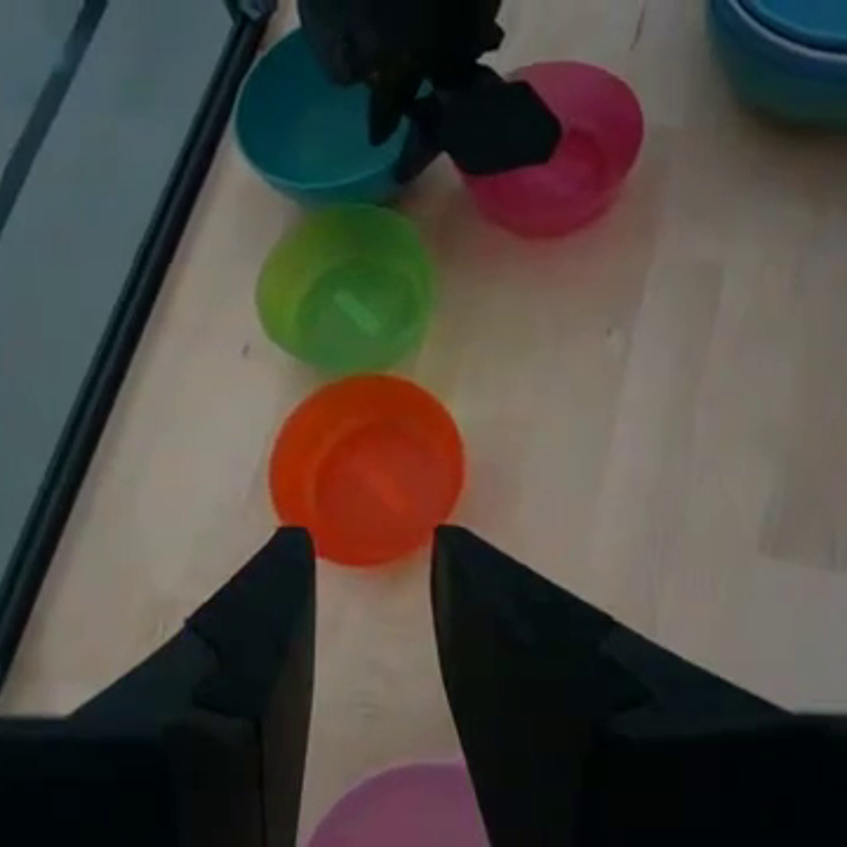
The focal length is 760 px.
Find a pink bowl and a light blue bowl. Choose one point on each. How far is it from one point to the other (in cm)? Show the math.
Pink bowl: at (544, 198), depth ≈ 51.8 cm
Light blue bowl: at (819, 90), depth ≈ 44.4 cm
Gap across the image ≈ 14.7 cm
Depth gap = 51.8 - 44.4 = 7.4 cm
Distance = √(gap across the image² + depth gap²) = √(14.7² + 7.4²) = 16.5 cm
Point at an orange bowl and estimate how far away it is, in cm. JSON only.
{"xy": [365, 462], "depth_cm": 49.8}
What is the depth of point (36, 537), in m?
0.529
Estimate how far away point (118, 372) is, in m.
0.569
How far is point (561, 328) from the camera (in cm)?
49.2
